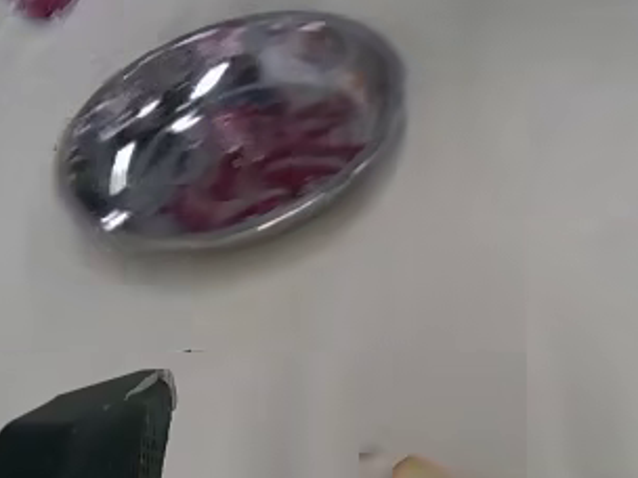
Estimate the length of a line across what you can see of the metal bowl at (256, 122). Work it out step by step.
True size ≈ 13.3 cm
Edge pixels: (73, 206), (398, 58)
Apparent size = √((398 − 73)² + (206 − 58)²) = 357 px
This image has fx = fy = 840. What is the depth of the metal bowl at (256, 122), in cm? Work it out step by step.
Distance from the camera = focal length × true size / apparent size = 840 × 13.3 / 357 = 31.3 cm
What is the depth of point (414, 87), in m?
0.34
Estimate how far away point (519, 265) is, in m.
0.27
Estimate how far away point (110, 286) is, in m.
0.30
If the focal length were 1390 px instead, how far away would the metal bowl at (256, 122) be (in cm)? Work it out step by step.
Distance from the camera = focal length × true size / apparent size = 1390 × 13.3 / 357 = 51.8 cm
